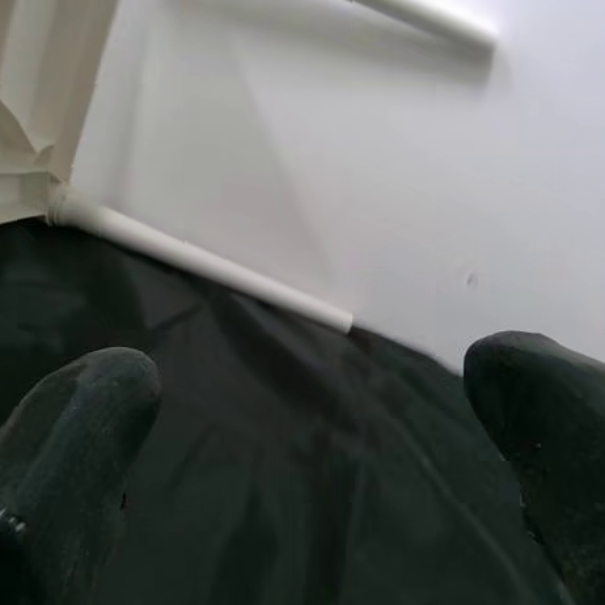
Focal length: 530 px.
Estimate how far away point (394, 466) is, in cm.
35.6
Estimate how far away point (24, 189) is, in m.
0.528
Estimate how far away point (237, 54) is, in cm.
58.7
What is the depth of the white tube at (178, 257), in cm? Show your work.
Real span ≈ 35.8 cm
Edges: (50, 200), (344, 332)
Span in pixels = √((344 - 50)² + (332 - 200)²) = 322 px
Depth = focal length · real span / span in pixels = 530 · 35.8 / 322 = 58.9 cm
